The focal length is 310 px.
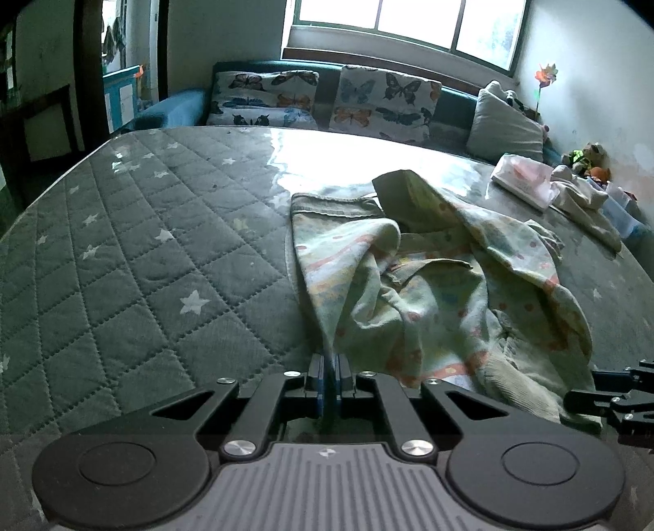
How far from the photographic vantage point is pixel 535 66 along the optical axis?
63.52 inches

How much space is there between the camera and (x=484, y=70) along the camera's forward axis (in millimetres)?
1893

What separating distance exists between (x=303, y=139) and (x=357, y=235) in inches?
13.45

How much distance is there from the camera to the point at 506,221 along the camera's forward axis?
0.297 meters

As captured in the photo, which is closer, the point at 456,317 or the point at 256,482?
the point at 256,482

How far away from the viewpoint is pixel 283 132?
0.497m

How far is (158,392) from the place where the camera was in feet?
0.532

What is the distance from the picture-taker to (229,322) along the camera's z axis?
20.8 centimetres

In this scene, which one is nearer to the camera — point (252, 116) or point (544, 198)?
point (544, 198)

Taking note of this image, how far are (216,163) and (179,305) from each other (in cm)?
26.2

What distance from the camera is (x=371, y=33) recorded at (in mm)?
1812

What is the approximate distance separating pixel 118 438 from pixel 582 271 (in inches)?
19.75

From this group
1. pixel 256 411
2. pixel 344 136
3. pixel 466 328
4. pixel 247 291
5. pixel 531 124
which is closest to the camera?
pixel 256 411

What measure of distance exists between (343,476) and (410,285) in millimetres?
180

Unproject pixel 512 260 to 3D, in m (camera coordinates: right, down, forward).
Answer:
(0.174, -0.028, 0.255)

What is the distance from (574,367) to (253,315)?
0.889ft

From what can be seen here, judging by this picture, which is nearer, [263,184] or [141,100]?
[263,184]

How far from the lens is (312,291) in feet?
0.619

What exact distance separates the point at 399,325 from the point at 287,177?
0.265m

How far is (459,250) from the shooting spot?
27.3cm

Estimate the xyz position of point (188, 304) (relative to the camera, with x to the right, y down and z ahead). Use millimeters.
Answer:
(-107, 11, 213)

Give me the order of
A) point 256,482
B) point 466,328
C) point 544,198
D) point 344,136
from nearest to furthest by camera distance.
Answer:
point 256,482 < point 466,328 < point 544,198 < point 344,136

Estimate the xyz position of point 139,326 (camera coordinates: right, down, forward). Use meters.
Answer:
(-0.140, 0.027, 0.192)
